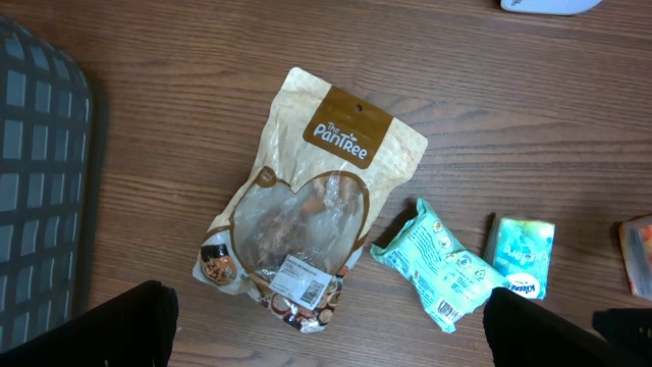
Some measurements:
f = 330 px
Q1. If the hand sits mid-frame, which side of it, right or left, has more room to spare because of the teal packet @ (451, 275)?
A1. left

Q2. Bucketing x into two bins where bin 0 is the left half, which does the teal packet @ (451, 275) fall in, column 0 or column 1?
A2. column 1

